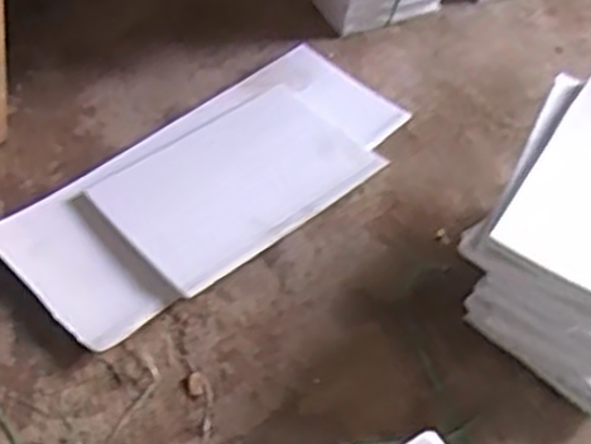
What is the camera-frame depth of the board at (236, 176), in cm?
88.9
